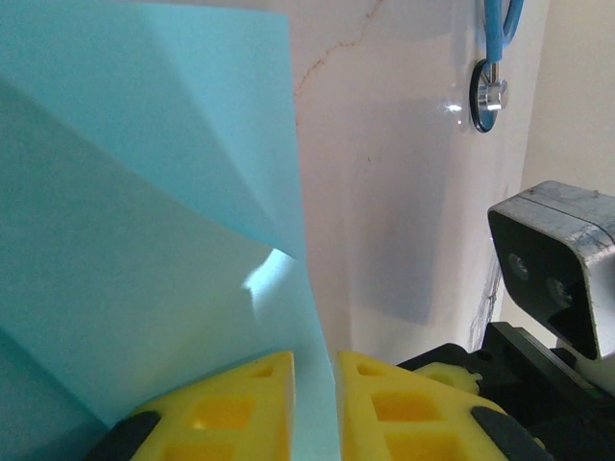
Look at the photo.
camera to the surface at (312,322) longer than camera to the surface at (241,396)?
yes
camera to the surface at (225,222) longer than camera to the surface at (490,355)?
no
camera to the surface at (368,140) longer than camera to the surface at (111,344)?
yes
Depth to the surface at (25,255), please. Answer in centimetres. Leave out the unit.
5.0
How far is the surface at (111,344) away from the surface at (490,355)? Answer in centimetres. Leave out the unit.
13.6
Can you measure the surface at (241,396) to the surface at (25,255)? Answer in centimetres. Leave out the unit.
4.3
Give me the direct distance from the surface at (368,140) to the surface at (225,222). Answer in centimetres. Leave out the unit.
6.8
